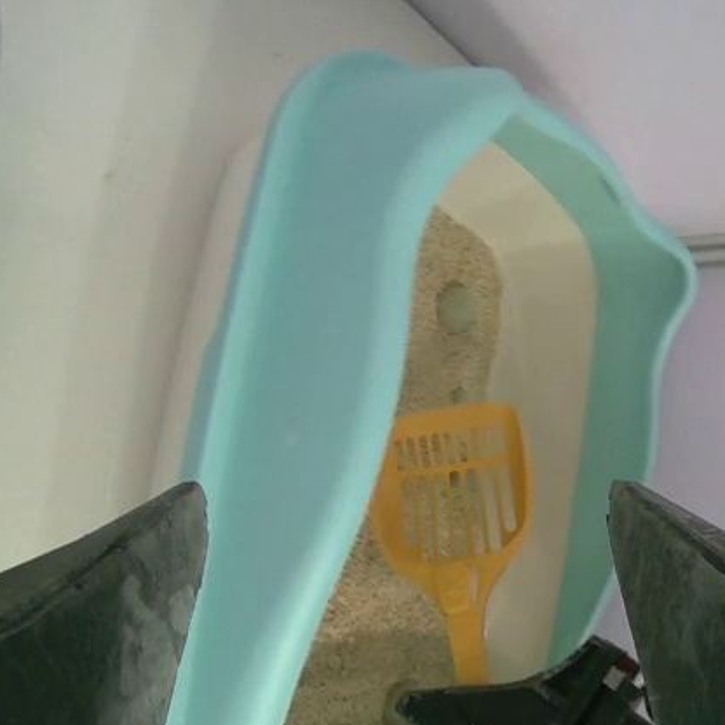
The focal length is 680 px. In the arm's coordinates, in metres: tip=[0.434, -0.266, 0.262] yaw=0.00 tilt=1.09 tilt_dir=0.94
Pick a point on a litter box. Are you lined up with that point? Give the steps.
Litter box: at (284, 386)
Where the gripper would land if lowered vertically: (12, 432)
Gap right in the picture ≈ 0.067 m
Gap up in the picture ≈ 0.021 m
Picture right, in the arm's axes = (cos(yaw), sin(yaw)) = (cos(0.00), sin(0.00)) = (1.000, 0.000)
Picture up, in the arm's axes = (-sin(yaw), cos(yaw)) = (0.000, 1.000)
Move = gap right × picture right + gap up × picture up = 0.067 × (1.000, 0.000) + 0.021 × (0.000, 1.000) = (0.067, 0.021) m
Goal = tip + move = (0.434, -0.266) + (0.067, 0.021) = (0.501, -0.245) m
Distance to move = √(0.067² + 0.021²) = 0.070 m
Lined up (within 0.02 m)? 0.070 ≥ 0.02, so no
